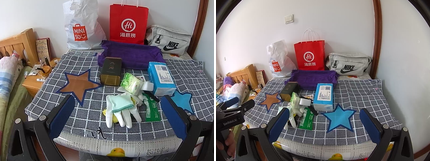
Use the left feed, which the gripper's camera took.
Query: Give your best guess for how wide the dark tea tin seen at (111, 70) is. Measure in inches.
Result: 3.0 in
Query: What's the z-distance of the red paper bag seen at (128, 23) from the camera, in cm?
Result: 57.6 cm
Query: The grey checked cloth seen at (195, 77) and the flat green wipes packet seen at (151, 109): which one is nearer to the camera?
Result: The flat green wipes packet
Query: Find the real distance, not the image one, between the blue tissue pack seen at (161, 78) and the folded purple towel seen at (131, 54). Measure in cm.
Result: 26.6 cm
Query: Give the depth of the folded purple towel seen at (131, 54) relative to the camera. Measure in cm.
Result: 60.5 cm
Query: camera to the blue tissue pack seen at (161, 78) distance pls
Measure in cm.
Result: 38.4 cm
